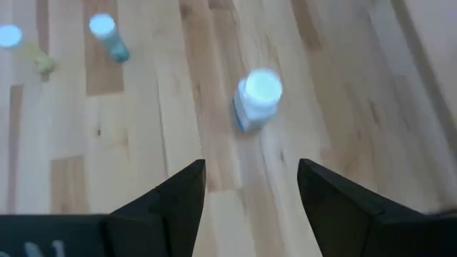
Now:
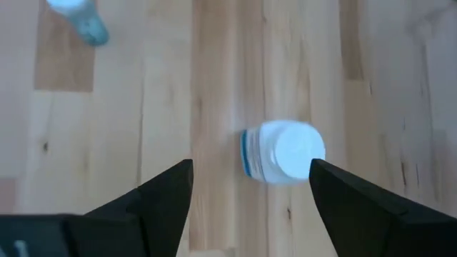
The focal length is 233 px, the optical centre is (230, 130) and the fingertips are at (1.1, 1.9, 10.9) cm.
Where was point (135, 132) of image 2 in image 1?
[156, 114]
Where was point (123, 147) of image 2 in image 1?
[149, 126]
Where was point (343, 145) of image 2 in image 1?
[316, 98]
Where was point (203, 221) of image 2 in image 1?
[216, 169]
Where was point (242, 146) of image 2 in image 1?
[233, 110]
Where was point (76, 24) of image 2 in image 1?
[109, 48]
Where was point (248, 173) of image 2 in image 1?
[241, 126]
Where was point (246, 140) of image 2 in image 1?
[234, 103]
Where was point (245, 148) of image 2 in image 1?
[235, 109]
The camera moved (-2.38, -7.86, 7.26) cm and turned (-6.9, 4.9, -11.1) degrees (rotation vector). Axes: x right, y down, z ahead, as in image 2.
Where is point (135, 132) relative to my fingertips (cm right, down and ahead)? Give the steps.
Match in image 1: (156, 114)
Lens distortion: small
Without the rotation = (156, 114) rotated by (6.9, -4.9, 11.1) degrees = (139, 68)
Shift in y = 68 - 132 = -64 px
Pixels from centre = 68 - 130 = -62 px
Depth = (focal length * move down - pixels from centre * move ahead) / shift = (233 * (-7.86) - (-62) * 7.26) / (-64) = (-1831.38 - (-450.12)) / (-64) = -1381.26 / (-64) = 21.6 cm
Right of the camera = (x - centre x) * depth / focal length = (135 - 230) * 21.6 / 233 = -8.8 cm
Down from the camera = (y - centre y) * depth / focal length = (132 - 130) * 21.6 / 233 = 0.2 cm
Offset = (right, down, depth) - fingertips = (-8.8, 0.2, 21.6) - (1.1, 1.9, 10.9) = (-9.9, -1.7, 10.7) cm
Between the fingers? no
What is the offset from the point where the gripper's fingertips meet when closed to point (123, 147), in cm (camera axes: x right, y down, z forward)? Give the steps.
Match in image 1: (149, 126)
Lens distortion: small
Without the rotation = (149, 126) rotated by (6.9, -4.9, 11.1) degrees = (130, 79)
Shift in y = 79 - 147 = -68 px
Pixels from centre = 79 - 130 = -51 px
Depth = (focal length * move down - pixels from centre * move ahead) / shift = (233 * (-7.86) - (-51) * 7.26) / (-68) = (-1831.38 - (-370.26)) / (-68) = -1461.12 / (-68) = 21.5 cm
Right of the camera = (x - centre x) * depth / focal length = (123 - 230) * 21.5 / 233 = -9.9 cm
Down from the camera = (y - centre y) * depth / focal length = (147 - 130) * 21.5 / 233 = 1.6 cm
Offset = (right, down, depth) - fingertips = (-9.9, 1.6, 21.5) - (1.1, 1.9, 10.9) = (-11.0, -0.3, 10.6) cm
Between the fingers? no
